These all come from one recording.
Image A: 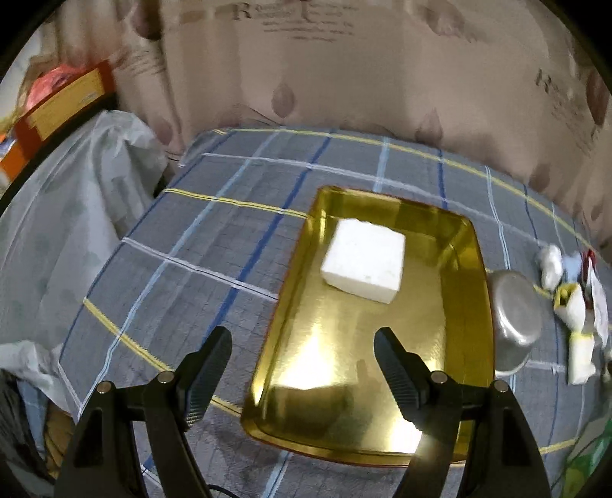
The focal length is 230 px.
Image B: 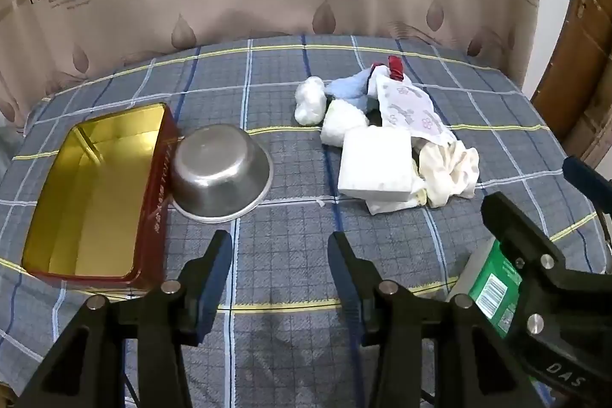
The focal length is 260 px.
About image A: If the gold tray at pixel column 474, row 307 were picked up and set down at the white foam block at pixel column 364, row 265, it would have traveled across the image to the left.
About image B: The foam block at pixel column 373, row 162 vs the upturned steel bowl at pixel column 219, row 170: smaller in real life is the foam block.
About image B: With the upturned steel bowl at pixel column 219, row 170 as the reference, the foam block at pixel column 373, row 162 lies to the right in the picture.
